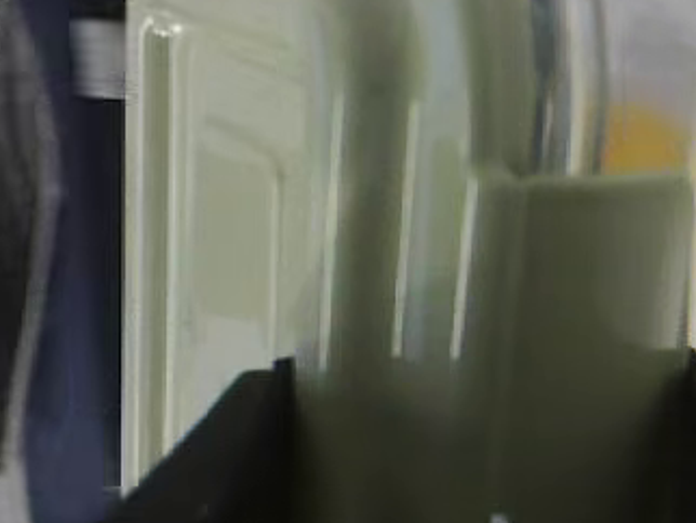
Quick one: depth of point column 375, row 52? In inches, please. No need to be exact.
Approximately 4 inches.
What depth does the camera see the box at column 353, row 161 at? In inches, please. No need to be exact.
I'd say 4 inches.
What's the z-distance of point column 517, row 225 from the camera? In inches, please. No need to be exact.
Depth: 4 inches.
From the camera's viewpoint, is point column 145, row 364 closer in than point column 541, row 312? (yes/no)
no
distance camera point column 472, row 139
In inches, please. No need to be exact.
The camera is 4 inches from point column 472, row 139.
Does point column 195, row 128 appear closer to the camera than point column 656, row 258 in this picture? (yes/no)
no
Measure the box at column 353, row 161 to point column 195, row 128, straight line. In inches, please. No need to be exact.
That's roughly 2 inches.
